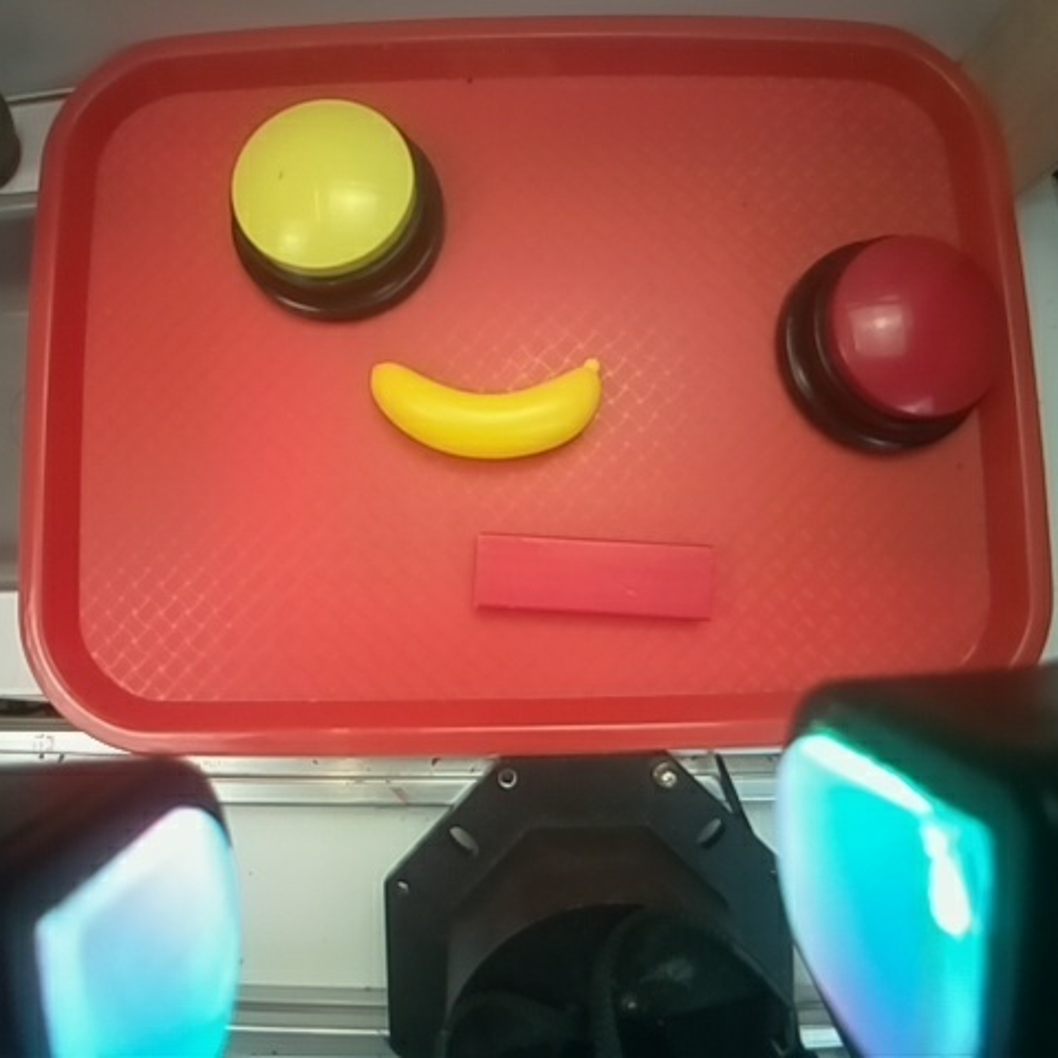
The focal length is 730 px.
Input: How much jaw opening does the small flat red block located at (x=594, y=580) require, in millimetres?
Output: Around 28 mm across.
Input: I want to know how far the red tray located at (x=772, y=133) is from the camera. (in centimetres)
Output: 31.4 cm or so.
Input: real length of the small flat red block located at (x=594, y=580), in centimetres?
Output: It comes to about 9.4 cm.
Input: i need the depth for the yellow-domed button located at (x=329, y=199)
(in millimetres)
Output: That's 274 mm.
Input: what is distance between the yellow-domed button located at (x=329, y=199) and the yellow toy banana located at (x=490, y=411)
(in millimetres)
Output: About 102 mm.
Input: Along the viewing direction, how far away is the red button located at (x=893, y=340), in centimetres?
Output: About 27.3 cm from the camera.
